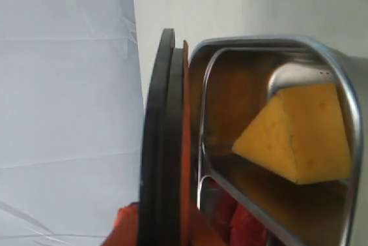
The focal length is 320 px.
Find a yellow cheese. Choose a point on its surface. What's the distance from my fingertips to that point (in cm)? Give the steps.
Where the fingertips would meet: at (163, 227), depth ≈ 12.0 cm
Yellow cheese: at (299, 137), depth ≈ 16.2 cm
Forward = object depth − fingertip depth = 16.2 − 12.0 = 4.2 cm
Right of the fingertips ≈ 6.9 cm
Down from the fingertips ≈ -3.4 cm
Distance = √(forward² + right² + down²) = √(4.2² + 6.9² + (-3.4)²) = 8.8 cm
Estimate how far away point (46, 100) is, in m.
0.646
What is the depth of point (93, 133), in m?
0.666
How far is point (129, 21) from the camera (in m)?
0.697
